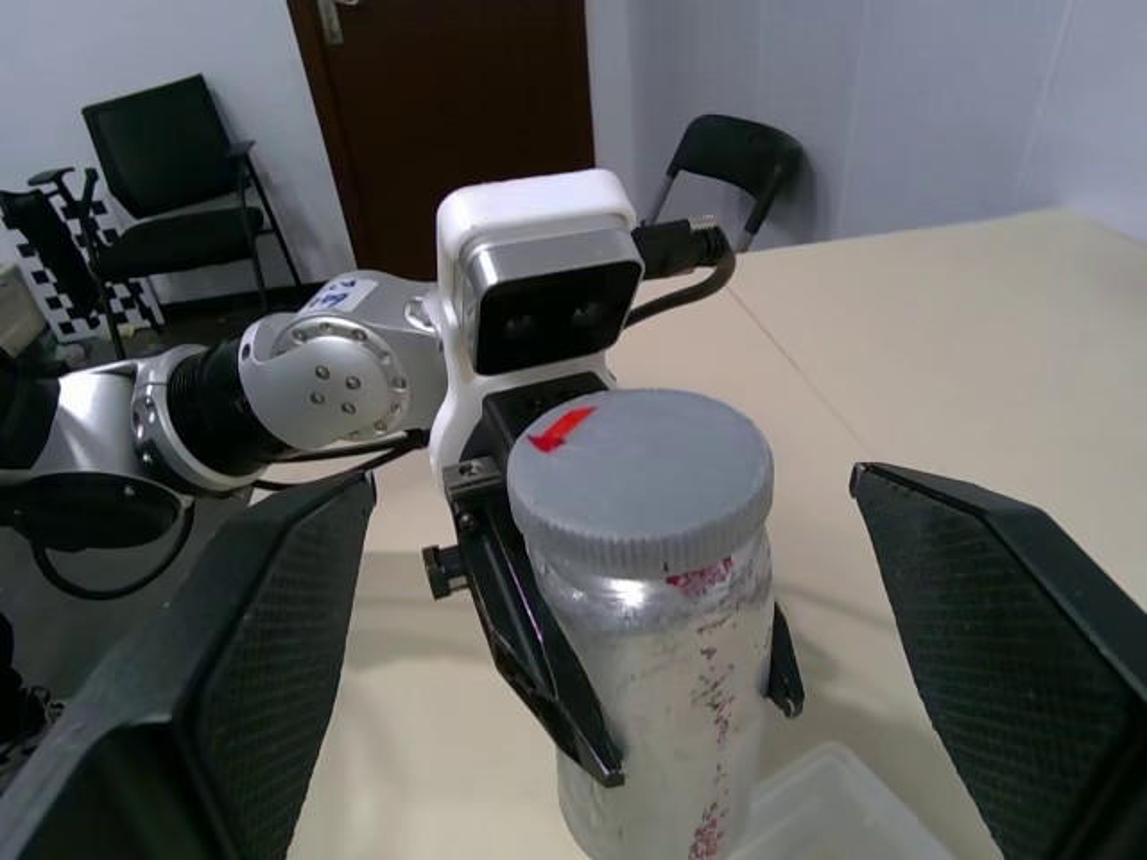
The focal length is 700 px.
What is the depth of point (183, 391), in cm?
28.1
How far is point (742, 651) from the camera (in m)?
0.129
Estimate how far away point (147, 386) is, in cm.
28.5
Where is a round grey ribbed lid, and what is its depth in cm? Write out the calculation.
Position in the image: (651, 482)
Opposite edges: (508, 481), (771, 481)
Span in pixels = 771 - 508 = 263 px
Real span ≈ 4.6 cm
Depth = focal length · real span / span in pixels = 700 · 4.6 / 263 = 12.2 cm
